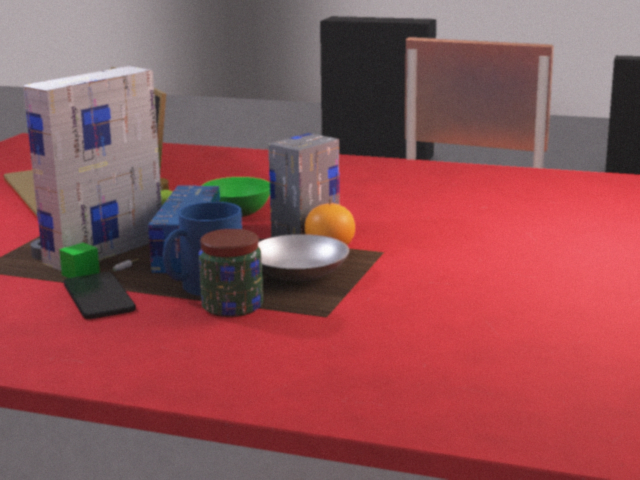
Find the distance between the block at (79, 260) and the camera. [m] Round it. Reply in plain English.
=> The block at (79, 260) has a depth from the camera of 1.5 m.
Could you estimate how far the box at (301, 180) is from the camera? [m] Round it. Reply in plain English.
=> The distance from the camera to the box at (301, 180) comes out to 1.6 m.
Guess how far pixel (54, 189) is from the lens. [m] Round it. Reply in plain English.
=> Pixel (54, 189) appears at a camera distance of 1.5 m.
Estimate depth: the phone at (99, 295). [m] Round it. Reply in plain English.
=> The phone at (99, 295) lies at roughly 1.4 m from the camera.
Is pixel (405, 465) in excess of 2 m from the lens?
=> No.
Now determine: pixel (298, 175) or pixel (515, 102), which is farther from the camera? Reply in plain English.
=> Seen from the camera, of pixel (298, 175) and pixel (515, 102) the further one is pixel (515, 102).
